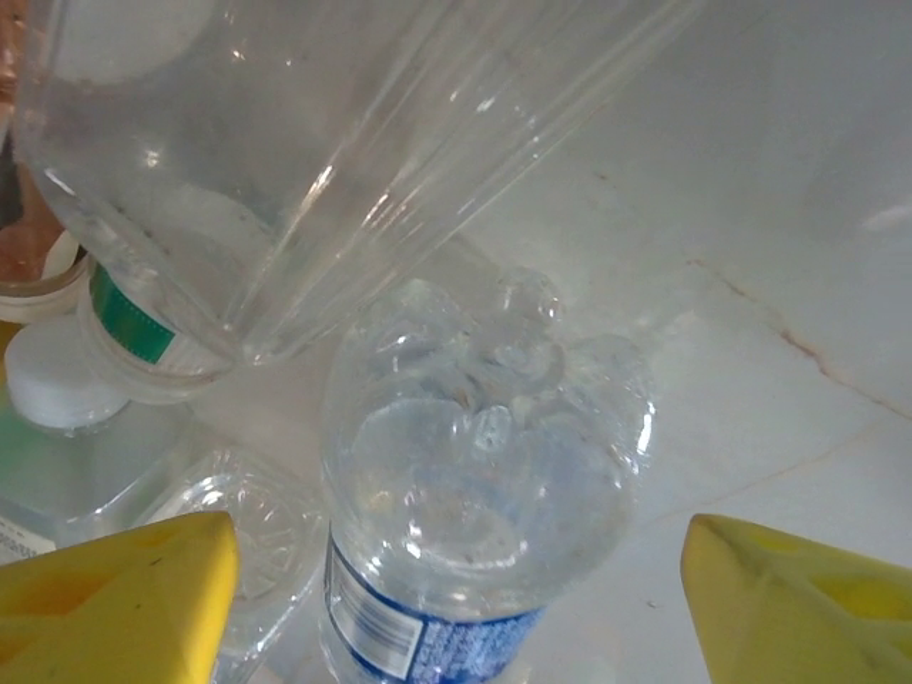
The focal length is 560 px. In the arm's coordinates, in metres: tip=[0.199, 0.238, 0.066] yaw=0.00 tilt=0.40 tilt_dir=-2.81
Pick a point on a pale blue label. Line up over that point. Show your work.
Pale blue label: pixel (403, 644)
Spot straight below the gripper: (542, 366)
Error right in the image ≈ -0.011 m
Error up in the image ≈ -0.035 m
Image right, in the arm's axes = (cos(yaw), sin(yaw)) = (cos(0.00), sin(0.00)) = (1.000, 0.000)
Image up, in the arm's axes = (-sin(yaw), cos(yaw)) = (0.000, 1.000)
Move = error right · image right + error up · image up = -0.011 · (1.000, 0.000) + (-0.035) · (0.000, 1.000) = (-0.011, -0.035) m
Target = tip + move = (0.199, 0.238) + (-0.011, -0.035) = (0.188, 0.203) m
Distance to move = √((-0.011)² + (-0.035)²) = 0.037 m
Already lined up (within 0.02 m)? 0.037 ≥ 0.02, so no
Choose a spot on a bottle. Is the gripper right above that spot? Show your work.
Bottle: pixel (90, 456)
Spot straight below the gripper: (542, 366)
Error right in the image ≈ -0.127 m
Error up in the image ≈ -0.043 m
Image right, in the arm's axes = (cos(yaw), sin(yaw)) = (cos(0.00), sin(0.00)) = (1.000, 0.000)
Image up, in the arm's axes = (-sin(yaw), cos(yaw)) = (0.000, 1.000)
Move = error right · image right + error up · image up = -0.127 · (1.000, 0.000) + (-0.043) · (0.000, 1.000) = (-0.127, -0.043) m
Target = tip + move = (0.199, 0.238) + (-0.127, -0.043) = (0.072, 0.195) m
Distance to move = √((-0.127)² + (-0.043)²) = 0.134 m
Lined up (within 0.02 m)? 0.134 ≥ 0.02, so no
